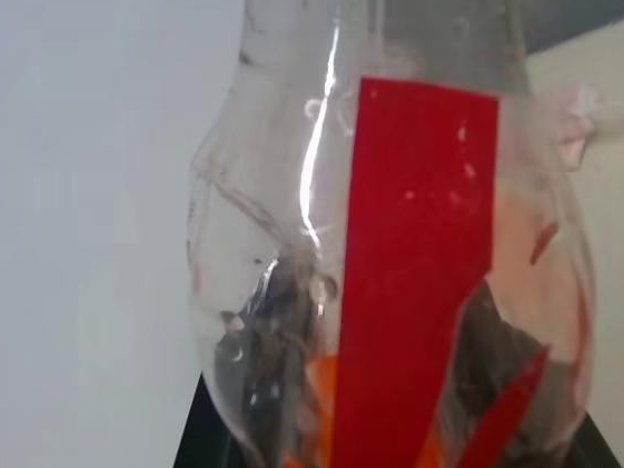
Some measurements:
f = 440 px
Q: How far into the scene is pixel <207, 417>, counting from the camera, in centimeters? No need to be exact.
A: Approximately 6 centimeters.
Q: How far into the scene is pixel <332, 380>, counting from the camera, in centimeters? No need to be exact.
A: Approximately 6 centimeters.
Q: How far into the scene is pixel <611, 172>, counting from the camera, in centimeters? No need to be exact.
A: Approximately 42 centimeters.
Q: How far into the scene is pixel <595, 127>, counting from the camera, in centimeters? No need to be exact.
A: Approximately 46 centimeters.
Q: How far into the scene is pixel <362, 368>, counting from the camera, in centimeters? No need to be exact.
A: Approximately 6 centimeters.
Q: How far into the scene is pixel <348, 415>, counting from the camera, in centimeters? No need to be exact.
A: Approximately 6 centimeters.
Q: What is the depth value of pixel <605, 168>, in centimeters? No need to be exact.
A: Approximately 42 centimeters.
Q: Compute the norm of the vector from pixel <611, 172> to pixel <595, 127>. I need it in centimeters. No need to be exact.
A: Approximately 7 centimeters.
